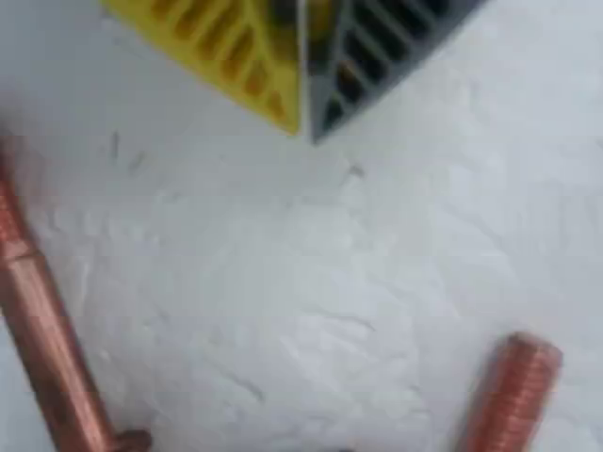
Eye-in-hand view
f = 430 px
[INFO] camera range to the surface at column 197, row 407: 146 mm
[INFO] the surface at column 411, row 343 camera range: 154 mm
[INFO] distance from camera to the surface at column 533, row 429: 146 mm
